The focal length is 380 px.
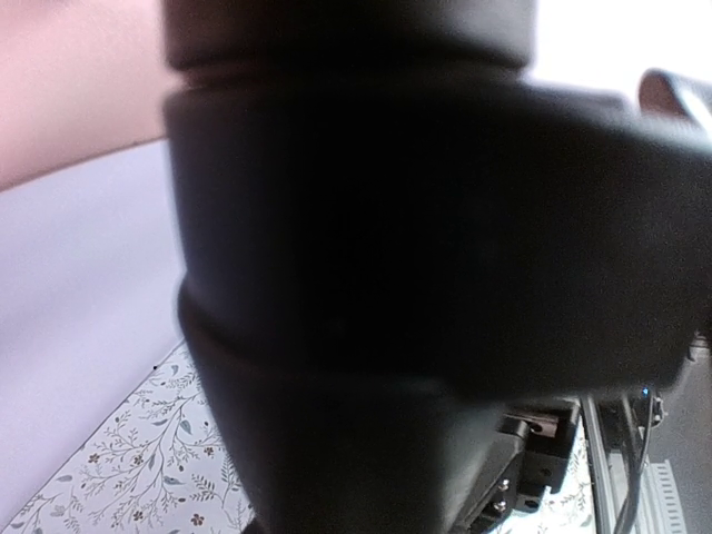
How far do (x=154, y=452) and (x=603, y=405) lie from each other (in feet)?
2.281

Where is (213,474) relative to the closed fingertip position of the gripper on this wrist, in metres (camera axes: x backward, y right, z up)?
(-0.326, -0.182, -0.225)

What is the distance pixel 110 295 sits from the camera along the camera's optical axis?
0.498 m

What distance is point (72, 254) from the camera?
0.423 metres

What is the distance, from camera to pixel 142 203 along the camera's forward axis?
0.544 meters

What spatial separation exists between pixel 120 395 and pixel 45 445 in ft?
0.546

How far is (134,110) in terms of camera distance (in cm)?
48.7

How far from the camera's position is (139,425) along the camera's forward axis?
0.474m

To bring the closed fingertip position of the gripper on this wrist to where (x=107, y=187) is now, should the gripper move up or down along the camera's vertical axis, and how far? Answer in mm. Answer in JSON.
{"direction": "up", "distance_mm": 160}

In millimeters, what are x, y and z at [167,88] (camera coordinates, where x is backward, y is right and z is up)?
(-545, -314, 293)

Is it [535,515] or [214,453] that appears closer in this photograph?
[535,515]

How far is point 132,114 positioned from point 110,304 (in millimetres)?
294

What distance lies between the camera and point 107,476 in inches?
15.22

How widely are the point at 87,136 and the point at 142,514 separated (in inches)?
19.74

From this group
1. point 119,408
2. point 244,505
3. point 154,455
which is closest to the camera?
point 244,505

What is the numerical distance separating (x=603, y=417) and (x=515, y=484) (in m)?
0.468

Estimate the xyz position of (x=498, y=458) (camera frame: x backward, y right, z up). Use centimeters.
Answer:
(-13.9, 6.2, -8.4)

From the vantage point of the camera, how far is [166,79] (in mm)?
537

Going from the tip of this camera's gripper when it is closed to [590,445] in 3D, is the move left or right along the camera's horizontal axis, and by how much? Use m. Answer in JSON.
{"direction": "right", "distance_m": 0.348}

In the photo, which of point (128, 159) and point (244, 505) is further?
point (128, 159)

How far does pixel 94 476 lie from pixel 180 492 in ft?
0.455

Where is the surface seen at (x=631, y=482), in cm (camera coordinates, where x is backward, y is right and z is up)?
(-36.6, 38.6, -30.6)

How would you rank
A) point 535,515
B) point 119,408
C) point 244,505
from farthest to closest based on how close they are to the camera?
1. point 119,408
2. point 535,515
3. point 244,505

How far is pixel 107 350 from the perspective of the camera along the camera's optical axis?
49.4cm

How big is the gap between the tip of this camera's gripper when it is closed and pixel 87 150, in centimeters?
53.1

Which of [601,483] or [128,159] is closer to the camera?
[601,483]

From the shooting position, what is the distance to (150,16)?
1.504 ft
